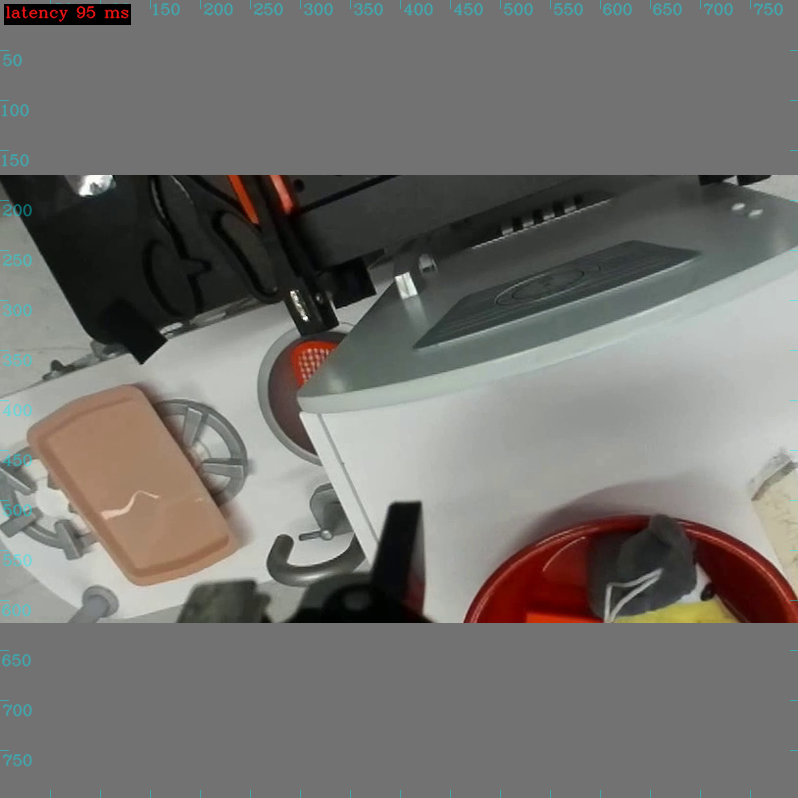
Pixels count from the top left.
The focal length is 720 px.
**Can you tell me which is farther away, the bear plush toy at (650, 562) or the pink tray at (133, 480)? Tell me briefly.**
Farther: the pink tray

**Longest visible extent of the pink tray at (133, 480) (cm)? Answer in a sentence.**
I'd guess 23 centimeters.

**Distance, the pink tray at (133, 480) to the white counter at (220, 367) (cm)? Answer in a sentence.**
I'd say 16 centimeters.

